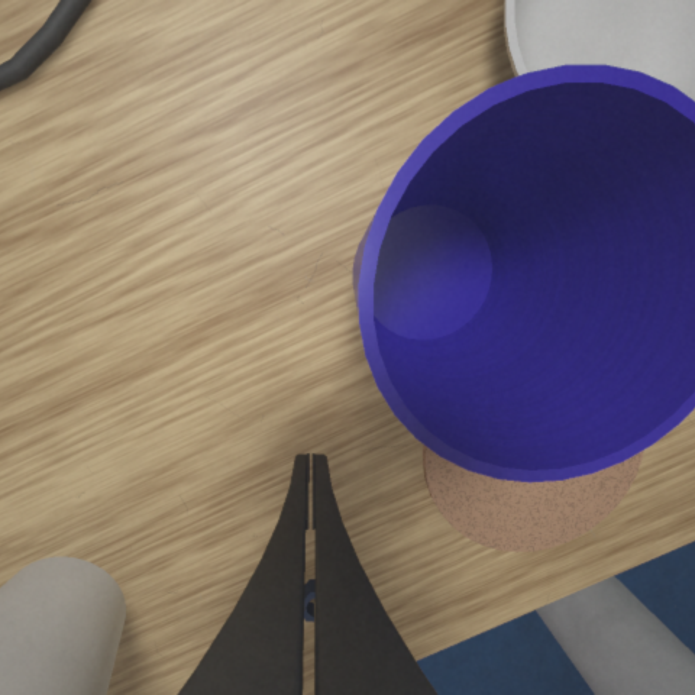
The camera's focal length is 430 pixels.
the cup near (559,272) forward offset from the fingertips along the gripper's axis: 4cm
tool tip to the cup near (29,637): 12cm
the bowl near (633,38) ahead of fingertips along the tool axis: 11cm
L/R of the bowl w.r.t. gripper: right
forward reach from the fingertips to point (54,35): 9cm
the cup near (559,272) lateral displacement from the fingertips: 8cm right
